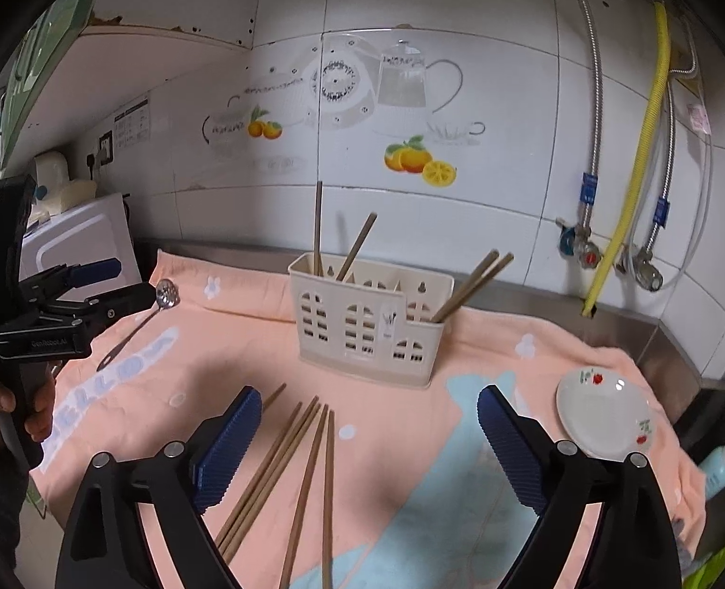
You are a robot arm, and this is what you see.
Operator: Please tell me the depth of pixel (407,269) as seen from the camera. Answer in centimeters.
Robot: 35.9
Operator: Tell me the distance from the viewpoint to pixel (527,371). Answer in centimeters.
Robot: 39.2
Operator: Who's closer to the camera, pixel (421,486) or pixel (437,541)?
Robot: pixel (437,541)
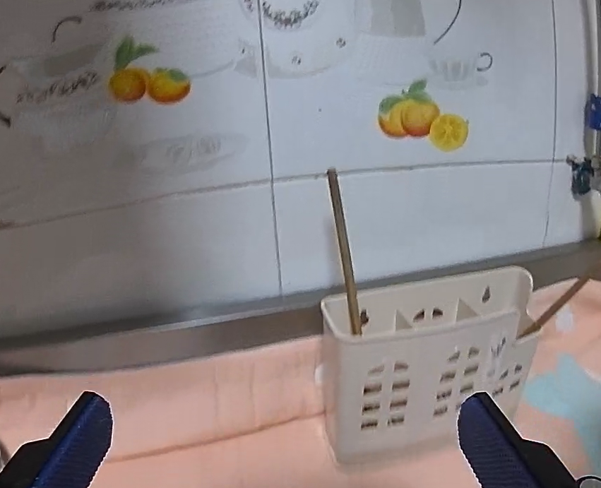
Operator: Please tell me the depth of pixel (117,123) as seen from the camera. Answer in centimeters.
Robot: 32.0
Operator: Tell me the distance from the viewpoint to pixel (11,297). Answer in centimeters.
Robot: 33.9
